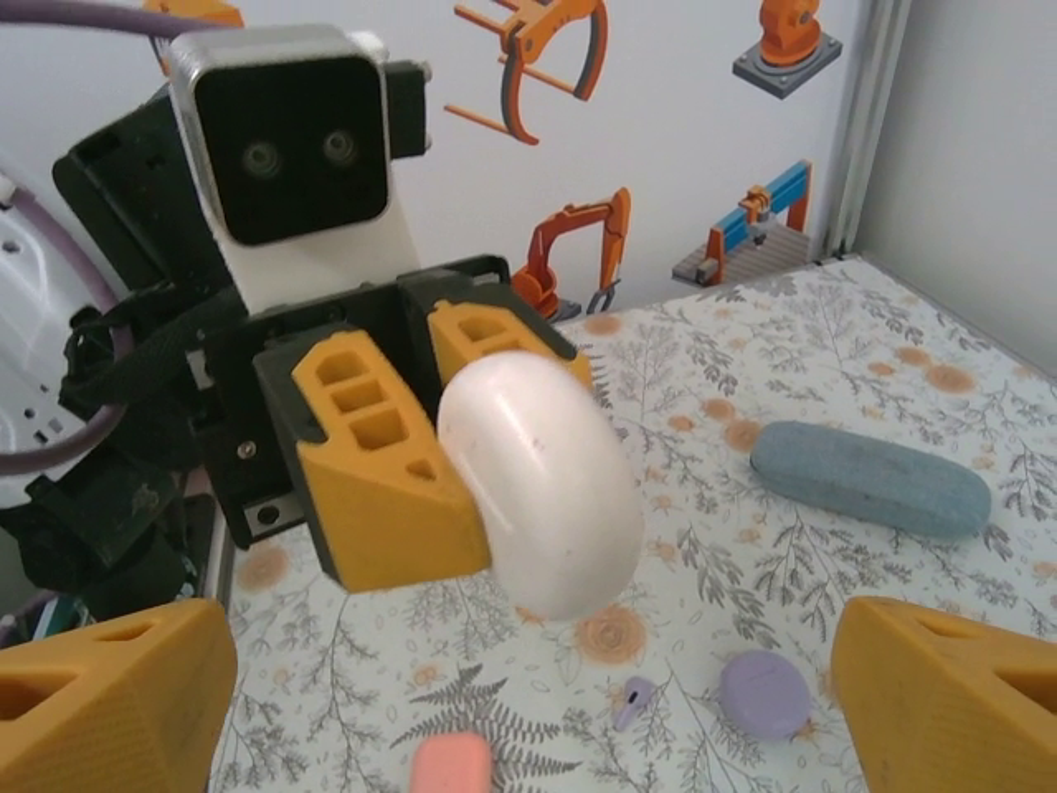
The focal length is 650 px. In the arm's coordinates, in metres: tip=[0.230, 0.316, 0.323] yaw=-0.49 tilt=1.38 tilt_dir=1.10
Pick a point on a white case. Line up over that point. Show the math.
White case: at (537, 486)
Going straight down, the gripper lands: below the picture
Offset right in the picture ~ 0.001 m
Offset up in the picture ~ 0.017 m
Picture right, in the arm's axes = (cos(yaw), sin(yaw)) = (cos(-0.49), sin(-0.49)) = (0.882, -0.471)
Picture up, in the arm's axes = (-sin(yaw), cos(yaw)) = (0.471, 0.882)
Move = offset right * picture right + offset up * picture up = 0.001 * (0.882, -0.471) + 0.017 * (0.471, 0.882) = (0.009, 0.015) m
New position = tip + move = (0.230, 0.316) + (0.009, 0.015) = (0.239, 0.331) m
Distance to move = sqrt(0.009**2 + 0.015**2) = 0.017 m
Already lined up (within 0.02 m)? 0.017 < 0.02, so yes
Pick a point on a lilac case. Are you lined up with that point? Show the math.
Lilac case: at (763, 696)
Going straight down, the gripper lands: below the picture
Offset right in the picture ~ 0.108 m
Offset up in the picture ~ 0.133 m
Picture right, in the arm's axes = (cos(yaw), sin(yaw)) = (cos(-0.49), sin(-0.49)) = (0.882, -0.471)
Picture up, in the arm's axes = (-sin(yaw), cos(yaw)) = (0.471, 0.882)
Move = offset right * picture right + offset up * picture up = 0.108 * (0.882, -0.471) + 0.133 * (0.471, 0.882) = (0.158, 0.066) m
New position = tip + move = (0.230, 0.316) + (0.158, 0.066) = (0.388, 0.382) m
Distance to move = sqrt(0.158**2 + 0.066**2) = 0.171 m
Lined up (within 0.02 m)? 0.171 >= 0.02, so no
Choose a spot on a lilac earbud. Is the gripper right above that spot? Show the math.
Lilac earbud: at (631, 702)
Going straight down, the gripper lands: below the picture
Offset right in the picture ~ 0.034 m
Offset up in the picture ~ 0.140 m
Picture right, in the arm's axes = (cos(yaw), sin(yaw)) = (cos(-0.49), sin(-0.49)) = (0.882, -0.471)
Picture up, in the arm's axes = (-sin(yaw), cos(yaw)) = (0.471, 0.882)
Move = offset right * picture right + offset up * picture up = 0.034 * (0.882, -0.471) + 0.140 * (0.471, 0.882) = (0.096, 0.107) m
New position = tip + move = (0.230, 0.316) + (0.096, 0.107) = (0.326, 0.423) m
Distance to move = sqrt(0.096**2 + 0.107**2) = 0.144 m
Lined up (within 0.02 m)? 0.144 >= 0.02, so no
